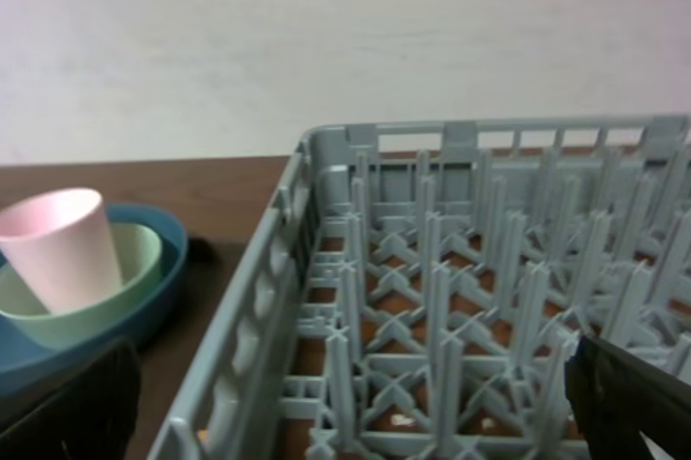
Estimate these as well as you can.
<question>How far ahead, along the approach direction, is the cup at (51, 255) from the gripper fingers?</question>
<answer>~19.1 centimeters</answer>
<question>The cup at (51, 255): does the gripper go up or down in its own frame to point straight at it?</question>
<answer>down</answer>
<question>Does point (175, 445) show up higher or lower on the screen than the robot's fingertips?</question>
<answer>lower</answer>
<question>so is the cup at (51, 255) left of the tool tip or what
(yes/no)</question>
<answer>yes</answer>
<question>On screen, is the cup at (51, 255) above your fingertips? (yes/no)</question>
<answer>yes</answer>
